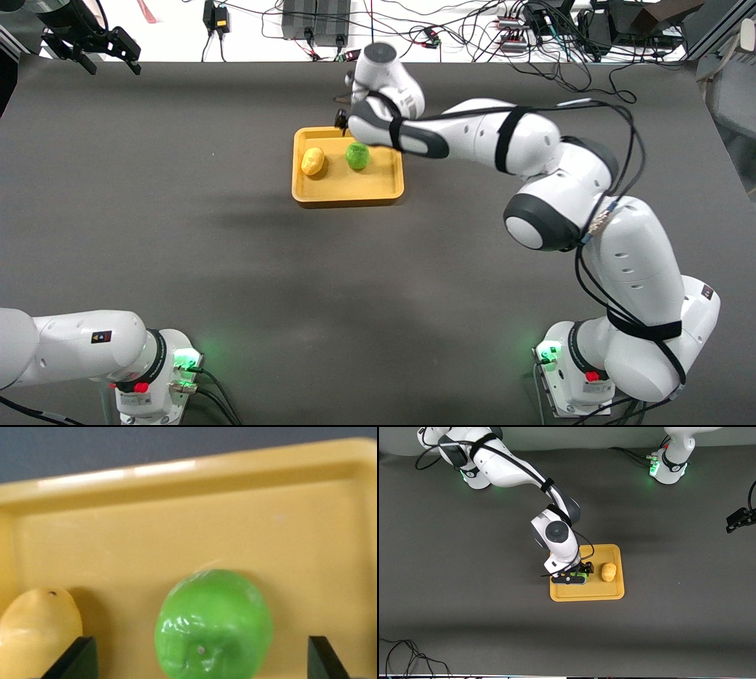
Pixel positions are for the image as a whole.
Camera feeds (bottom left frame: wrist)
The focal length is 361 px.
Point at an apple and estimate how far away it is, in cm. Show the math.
Position in the image: (213, 631)
Edges: (160, 608), (266, 655)
Apparent size = sqrt((266 - 160)**2 + (655 - 608)**2) = 116 px
True size ~ 6.8 cm
Distance from the camera = focal length * true size / apparent size = 361 * 6.8 / 116 = 21.2 cm
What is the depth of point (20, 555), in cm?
28.6
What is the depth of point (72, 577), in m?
0.281
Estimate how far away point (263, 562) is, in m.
0.259
